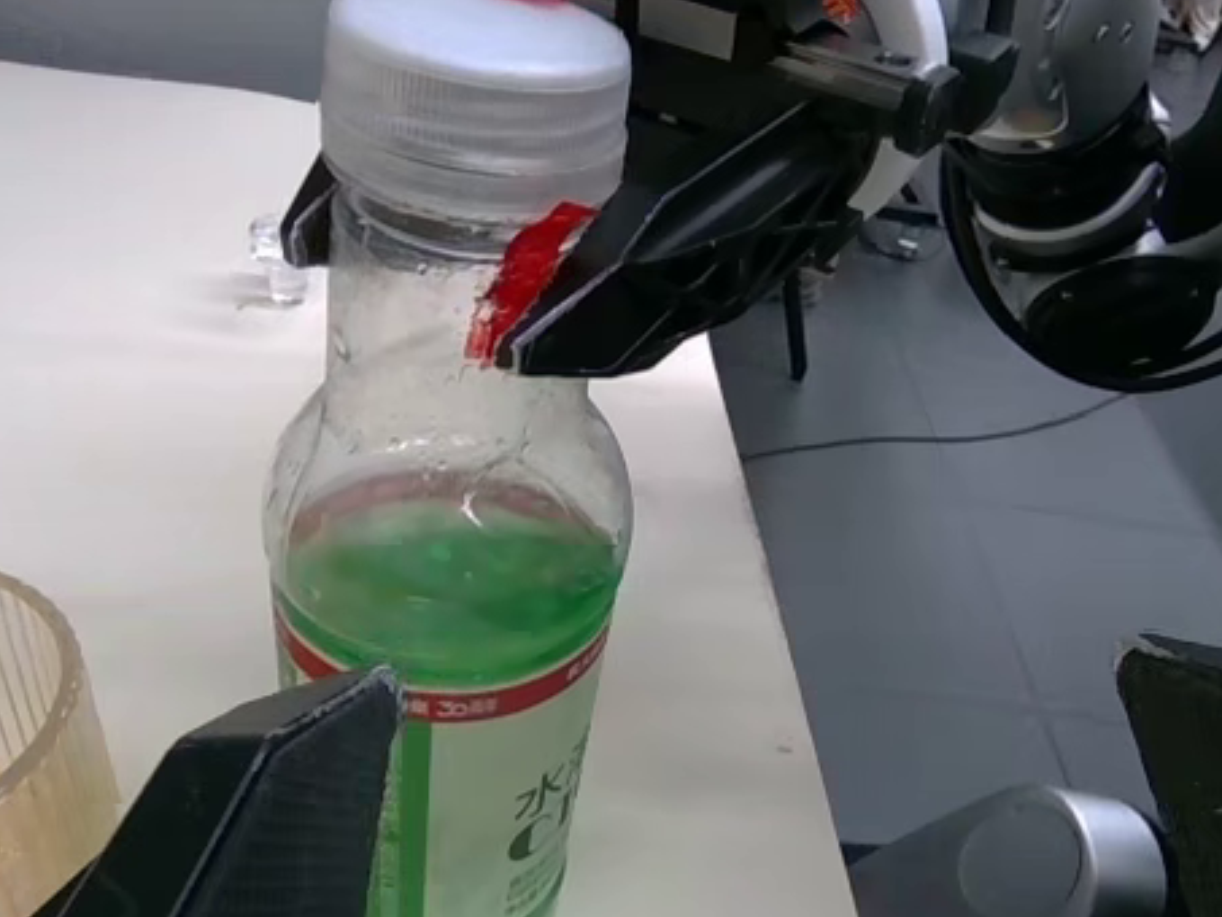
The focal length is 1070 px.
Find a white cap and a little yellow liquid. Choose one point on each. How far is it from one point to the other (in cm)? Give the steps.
White cap: pixel (473, 101), depth ~ 12.4 cm
Little yellow liquid: pixel (473, 589), depth ~ 16.5 cm
Offset across the image ~ 5.8 cm
Depth offset = 16.5 - 12.4 = 4.1 cm
Total distance = sqrt(offset across the image**2 + depth offset**2) = sqrt(5.8**2 + 4.1**2) = 7.1 cm
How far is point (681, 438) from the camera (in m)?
0.421
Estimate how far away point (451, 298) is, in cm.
14.0
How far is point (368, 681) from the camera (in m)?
0.090
